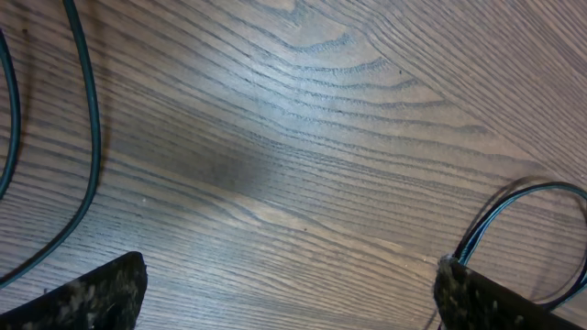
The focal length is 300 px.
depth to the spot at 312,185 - 8 inches
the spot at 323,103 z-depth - 8 inches
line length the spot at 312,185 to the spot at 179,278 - 4 inches
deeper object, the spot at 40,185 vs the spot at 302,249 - The spot at 302,249
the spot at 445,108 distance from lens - 9 inches
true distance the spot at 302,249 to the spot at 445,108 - 6 inches
